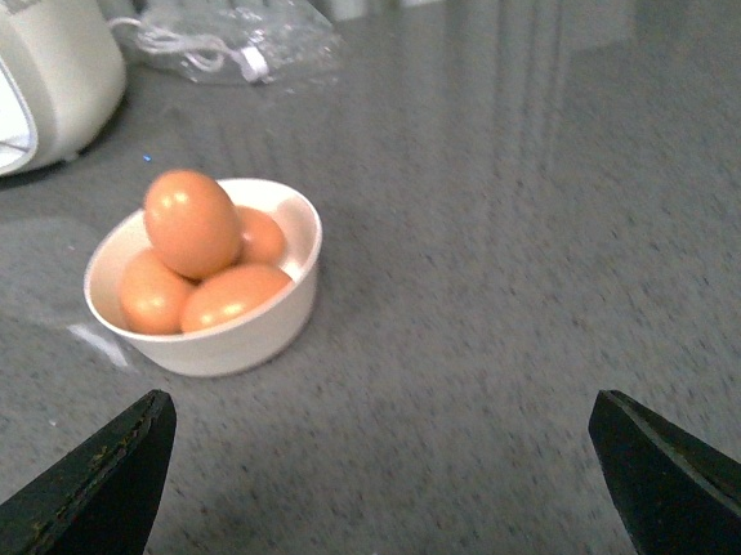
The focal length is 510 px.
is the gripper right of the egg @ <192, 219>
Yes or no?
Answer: yes
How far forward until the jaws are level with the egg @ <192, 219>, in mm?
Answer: 136
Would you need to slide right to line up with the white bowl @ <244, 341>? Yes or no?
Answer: no
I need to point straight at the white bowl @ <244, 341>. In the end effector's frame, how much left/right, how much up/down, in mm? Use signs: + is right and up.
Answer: [-47, -66]
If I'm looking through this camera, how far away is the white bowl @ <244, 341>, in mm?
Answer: 230
